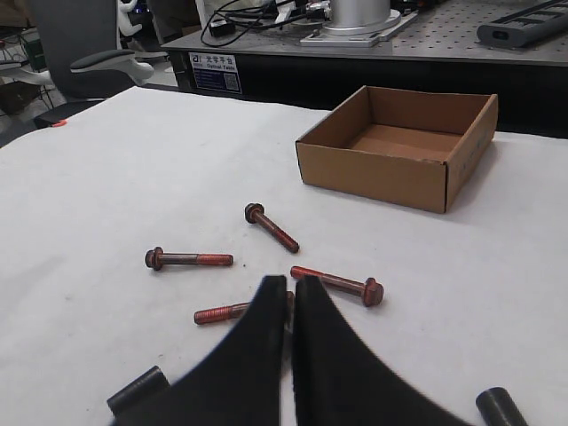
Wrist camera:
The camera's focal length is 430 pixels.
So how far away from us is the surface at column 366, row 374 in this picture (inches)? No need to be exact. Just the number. 3
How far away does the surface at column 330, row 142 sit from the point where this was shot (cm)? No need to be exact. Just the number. 47
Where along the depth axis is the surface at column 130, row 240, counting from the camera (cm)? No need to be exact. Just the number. 42
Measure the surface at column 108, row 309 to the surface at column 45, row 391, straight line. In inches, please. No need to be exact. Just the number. 3
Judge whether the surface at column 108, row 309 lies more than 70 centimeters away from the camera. No
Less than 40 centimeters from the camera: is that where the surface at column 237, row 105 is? No
